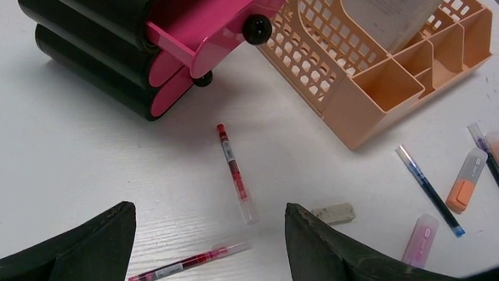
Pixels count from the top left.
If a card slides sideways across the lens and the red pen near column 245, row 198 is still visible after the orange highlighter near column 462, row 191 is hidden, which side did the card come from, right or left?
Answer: right
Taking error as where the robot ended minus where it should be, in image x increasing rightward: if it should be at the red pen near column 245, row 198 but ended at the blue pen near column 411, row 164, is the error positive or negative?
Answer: positive
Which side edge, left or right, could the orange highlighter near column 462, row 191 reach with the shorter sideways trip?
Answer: right
